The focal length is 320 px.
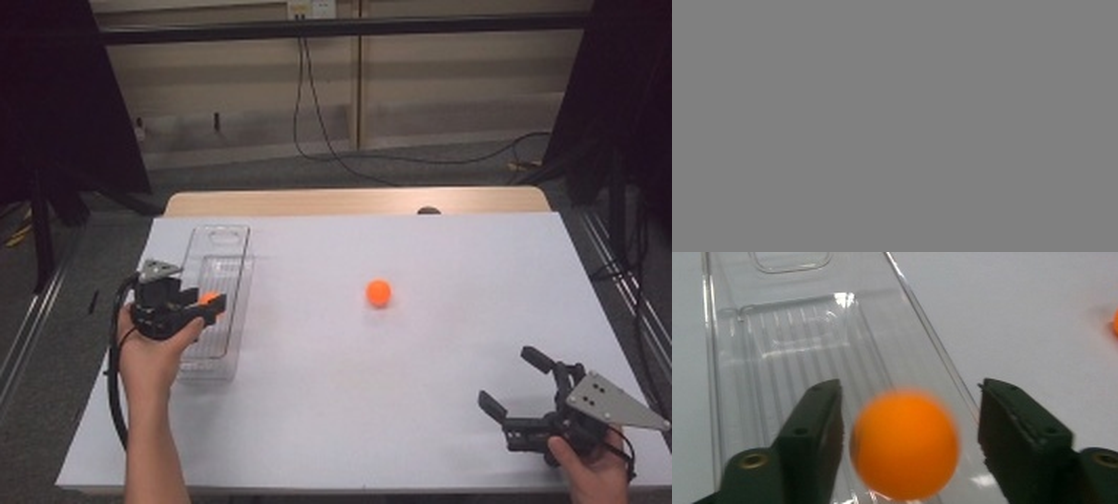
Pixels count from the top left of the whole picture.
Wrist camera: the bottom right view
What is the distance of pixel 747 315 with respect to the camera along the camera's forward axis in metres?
0.231

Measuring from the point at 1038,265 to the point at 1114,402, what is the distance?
6.26 inches

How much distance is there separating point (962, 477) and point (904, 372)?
0.080 meters

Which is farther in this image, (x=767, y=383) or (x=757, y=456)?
(x=767, y=383)

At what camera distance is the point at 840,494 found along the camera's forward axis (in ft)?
0.559

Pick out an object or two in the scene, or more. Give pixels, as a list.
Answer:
- blurred orange ball (904, 444)

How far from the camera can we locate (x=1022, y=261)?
1.069 feet

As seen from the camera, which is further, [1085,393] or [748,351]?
[1085,393]

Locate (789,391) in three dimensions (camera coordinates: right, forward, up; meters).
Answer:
(-0.069, 0.202, -0.009)

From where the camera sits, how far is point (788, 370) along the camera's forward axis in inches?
8.28

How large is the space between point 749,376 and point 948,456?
0.510 feet

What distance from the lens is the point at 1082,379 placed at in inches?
9.70

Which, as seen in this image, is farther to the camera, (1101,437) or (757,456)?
(1101,437)

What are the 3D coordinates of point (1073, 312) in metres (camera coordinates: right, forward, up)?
(0.160, 0.291, 0.059)

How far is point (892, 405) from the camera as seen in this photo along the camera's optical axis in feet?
0.326

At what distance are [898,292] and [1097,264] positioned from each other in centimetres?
22.7

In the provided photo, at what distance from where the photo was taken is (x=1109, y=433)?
22.2 cm

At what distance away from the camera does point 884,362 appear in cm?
22.6
